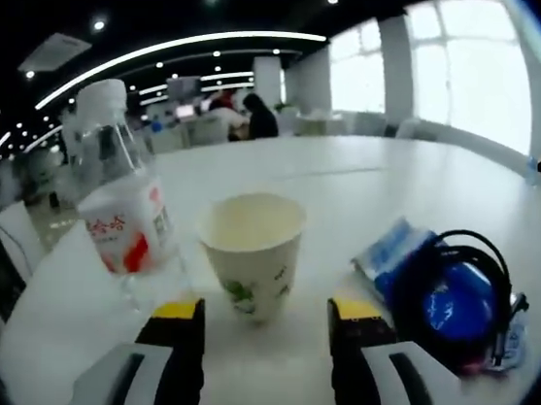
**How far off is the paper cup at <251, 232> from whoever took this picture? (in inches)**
5.6

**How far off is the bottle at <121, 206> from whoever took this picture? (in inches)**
3.5

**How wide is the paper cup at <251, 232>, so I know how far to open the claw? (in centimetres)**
5.3

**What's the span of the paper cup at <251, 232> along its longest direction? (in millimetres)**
79

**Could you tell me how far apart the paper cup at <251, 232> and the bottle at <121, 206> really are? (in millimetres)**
86

